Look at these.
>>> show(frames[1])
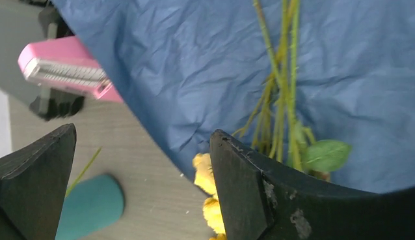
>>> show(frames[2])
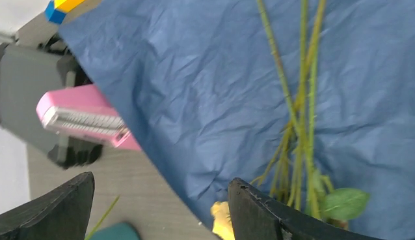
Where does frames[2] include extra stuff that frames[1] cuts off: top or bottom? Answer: Top.
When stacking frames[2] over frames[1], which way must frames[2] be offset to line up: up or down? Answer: Up.
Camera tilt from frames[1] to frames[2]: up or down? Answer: Up.
